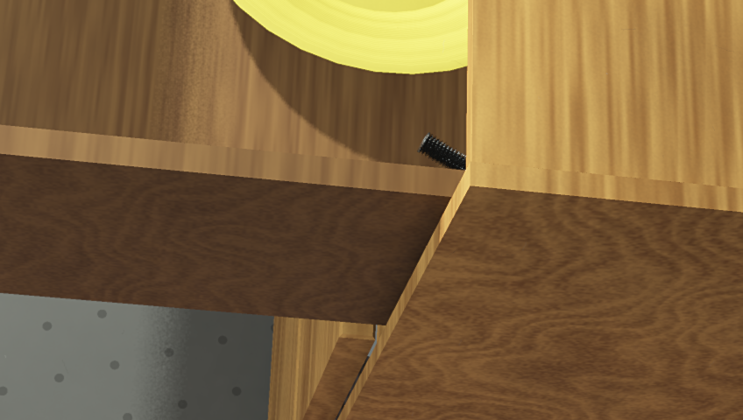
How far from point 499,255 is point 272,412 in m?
0.350

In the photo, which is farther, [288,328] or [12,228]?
[288,328]

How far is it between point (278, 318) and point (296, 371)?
0.382 feet

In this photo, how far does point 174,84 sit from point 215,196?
117 millimetres

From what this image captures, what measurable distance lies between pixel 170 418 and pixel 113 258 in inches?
12.67

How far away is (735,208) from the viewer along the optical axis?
0.387m

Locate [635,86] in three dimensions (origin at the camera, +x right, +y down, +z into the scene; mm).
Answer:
(66, -31, 397)

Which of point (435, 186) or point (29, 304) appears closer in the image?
point (435, 186)

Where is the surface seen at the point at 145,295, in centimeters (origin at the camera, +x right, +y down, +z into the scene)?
(-7.0, 2.6, 48.9)

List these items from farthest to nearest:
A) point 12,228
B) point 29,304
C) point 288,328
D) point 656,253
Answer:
point 29,304, point 288,328, point 12,228, point 656,253

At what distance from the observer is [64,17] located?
0.529 metres

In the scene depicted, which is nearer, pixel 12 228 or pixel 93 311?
pixel 12 228

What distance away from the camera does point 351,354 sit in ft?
1.737

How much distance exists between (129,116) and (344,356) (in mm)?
107

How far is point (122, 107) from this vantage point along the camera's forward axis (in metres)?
0.519

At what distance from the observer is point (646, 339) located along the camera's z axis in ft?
1.563

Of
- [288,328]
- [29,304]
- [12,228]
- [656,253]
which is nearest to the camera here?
[656,253]

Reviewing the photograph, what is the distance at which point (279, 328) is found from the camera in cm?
74.8

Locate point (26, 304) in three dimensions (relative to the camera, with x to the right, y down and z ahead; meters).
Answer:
(-0.170, 0.046, 0.781)

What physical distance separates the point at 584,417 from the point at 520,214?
181mm

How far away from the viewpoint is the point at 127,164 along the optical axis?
1.319 ft

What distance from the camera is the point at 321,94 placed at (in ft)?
1.748

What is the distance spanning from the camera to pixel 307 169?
1.343 ft
